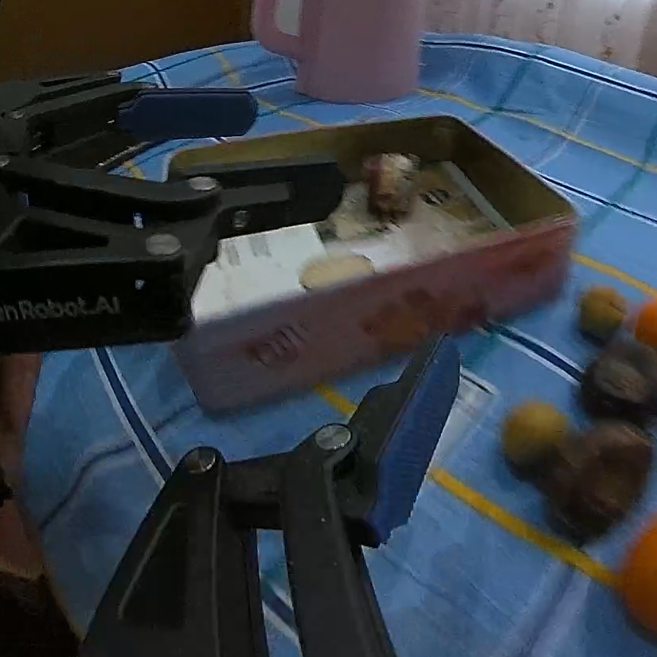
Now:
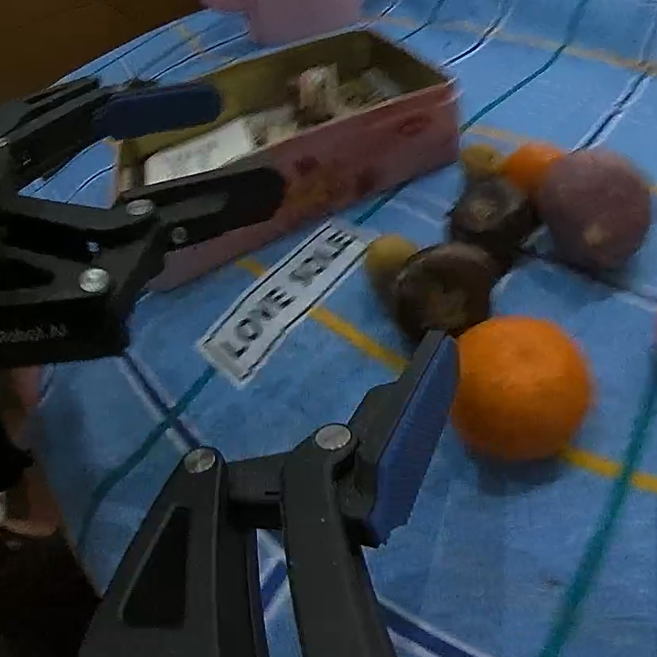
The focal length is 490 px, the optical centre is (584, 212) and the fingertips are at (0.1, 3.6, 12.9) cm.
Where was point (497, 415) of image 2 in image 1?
out of view
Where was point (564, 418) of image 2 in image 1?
out of view
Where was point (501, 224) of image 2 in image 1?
[649, 395]
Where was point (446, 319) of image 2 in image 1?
[613, 504]
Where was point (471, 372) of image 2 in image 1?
out of view
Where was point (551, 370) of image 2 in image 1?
out of view
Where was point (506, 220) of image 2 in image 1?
[653, 389]
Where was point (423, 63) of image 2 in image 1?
[530, 173]
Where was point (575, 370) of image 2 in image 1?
out of view
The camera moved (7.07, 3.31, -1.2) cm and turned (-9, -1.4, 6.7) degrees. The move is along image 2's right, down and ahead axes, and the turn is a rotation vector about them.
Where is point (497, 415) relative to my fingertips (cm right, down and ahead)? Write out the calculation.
In image 1: out of view, so can't triangulate
Depth by eye ≈ 12.5 cm
Right of the camera ≈ -2.4 cm
Down from the camera ≈ 5.6 cm
Offset = (right, down, depth) - fingertips = (-2.4, 5.6, 12.5) - (0.1, 3.6, 12.9) = (-2.5, 2.0, -0.4) cm
Between the fingers? maybe
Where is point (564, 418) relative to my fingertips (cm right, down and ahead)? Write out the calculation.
In image 1: out of view, so can't triangulate
Depth by eye ≈ 12.8 cm
Right of the camera ≈ -0.6 cm
Down from the camera ≈ 5.8 cm
Offset = (right, down, depth) - fingertips = (-0.6, 5.8, 12.8) - (0.1, 3.6, 12.9) = (-0.7, 2.2, -0.1) cm
Between the fingers? no
